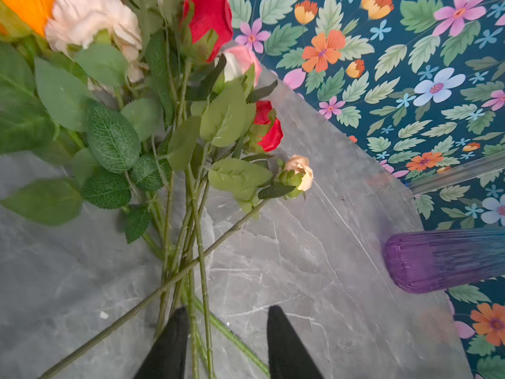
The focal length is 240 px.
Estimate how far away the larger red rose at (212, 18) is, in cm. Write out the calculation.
Physical span ≈ 4.0 cm
Endpoints: (189, 29), (231, 11)
Apparent span = √((231 - 189)² + (29 - 11)²) = 46 px
Depth = focal length · physical span / apparent span = 240 · 4.0 / 46 = 20.9 cm
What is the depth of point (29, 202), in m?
0.156
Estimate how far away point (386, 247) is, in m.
0.481
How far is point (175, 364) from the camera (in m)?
0.072
